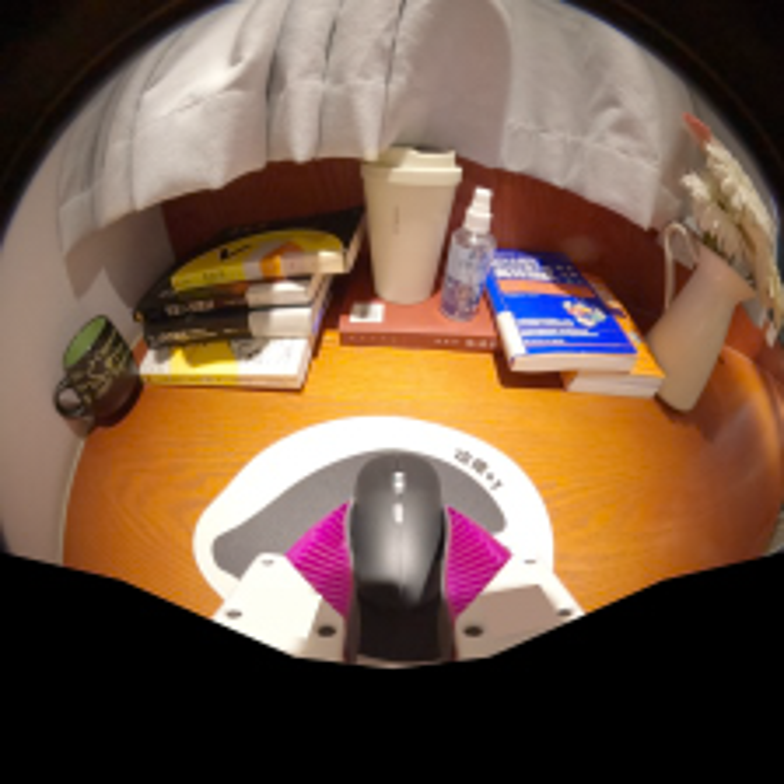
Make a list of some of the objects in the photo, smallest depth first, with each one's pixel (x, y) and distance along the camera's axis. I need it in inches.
- white gray mouse pad: [274, 530], 7.5 in
- white travel cup: [411, 190], 8.4 in
- clear spray bottle: [470, 253], 9.7 in
- orange book: [645, 376], 10.0 in
- yellow black book: [323, 243], 10.5 in
- blue book: [547, 316], 10.9 in
- red book: [365, 320], 12.0 in

